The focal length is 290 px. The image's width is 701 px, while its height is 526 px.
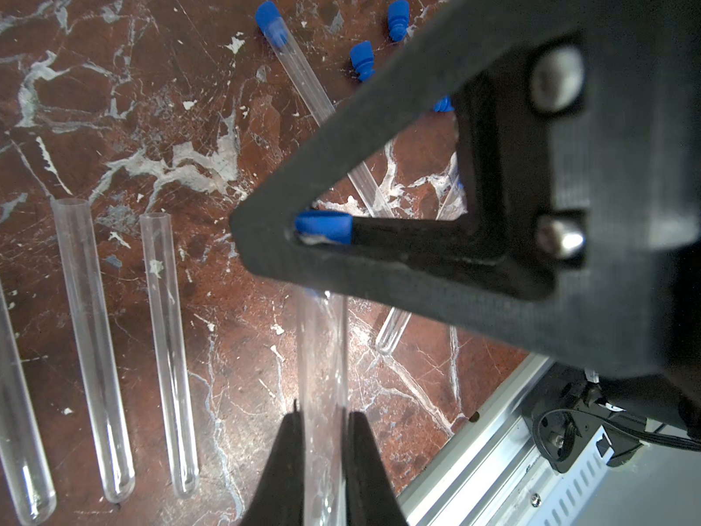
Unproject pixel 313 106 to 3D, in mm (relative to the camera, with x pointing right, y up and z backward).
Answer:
(-27, 102, -205)

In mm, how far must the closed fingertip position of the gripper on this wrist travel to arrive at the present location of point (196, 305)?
118

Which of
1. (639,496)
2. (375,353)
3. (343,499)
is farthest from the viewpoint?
(639,496)

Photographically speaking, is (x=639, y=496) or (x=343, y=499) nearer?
(x=343, y=499)

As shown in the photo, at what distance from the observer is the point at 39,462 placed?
13.9 cm

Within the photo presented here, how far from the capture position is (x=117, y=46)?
159mm

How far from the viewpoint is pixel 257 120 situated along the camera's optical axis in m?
0.190

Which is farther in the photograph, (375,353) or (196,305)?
(375,353)

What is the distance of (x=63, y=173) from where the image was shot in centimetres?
14.7

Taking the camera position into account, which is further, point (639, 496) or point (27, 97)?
point (639, 496)

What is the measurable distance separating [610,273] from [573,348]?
0.013 meters

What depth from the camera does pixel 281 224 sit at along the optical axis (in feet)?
0.207

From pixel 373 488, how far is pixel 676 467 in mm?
480

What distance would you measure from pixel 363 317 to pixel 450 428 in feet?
0.373

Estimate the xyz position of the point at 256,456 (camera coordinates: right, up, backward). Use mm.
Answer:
(-60, -114, -182)

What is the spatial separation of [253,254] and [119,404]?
156 millimetres

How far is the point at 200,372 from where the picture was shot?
0.171 meters

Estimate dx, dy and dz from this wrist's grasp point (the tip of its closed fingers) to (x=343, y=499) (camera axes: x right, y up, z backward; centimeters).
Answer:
(0.6, -1.5, 0.9)

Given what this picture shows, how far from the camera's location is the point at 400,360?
0.226 m

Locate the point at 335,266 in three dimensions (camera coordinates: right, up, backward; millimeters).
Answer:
(-4, -1, -64)

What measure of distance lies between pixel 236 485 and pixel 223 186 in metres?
0.174

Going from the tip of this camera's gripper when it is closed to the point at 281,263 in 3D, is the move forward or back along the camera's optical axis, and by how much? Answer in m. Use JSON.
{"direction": "back", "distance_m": 0.028}

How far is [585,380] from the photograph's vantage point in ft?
0.936

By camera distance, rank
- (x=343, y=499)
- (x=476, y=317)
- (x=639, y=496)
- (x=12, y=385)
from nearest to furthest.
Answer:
(x=476, y=317) < (x=343, y=499) < (x=12, y=385) < (x=639, y=496)

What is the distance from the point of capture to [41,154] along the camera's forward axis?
14.4cm

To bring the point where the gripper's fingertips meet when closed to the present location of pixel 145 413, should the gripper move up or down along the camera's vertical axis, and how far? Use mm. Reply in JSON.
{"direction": "down", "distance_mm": 30}

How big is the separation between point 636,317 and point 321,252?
0.053 metres
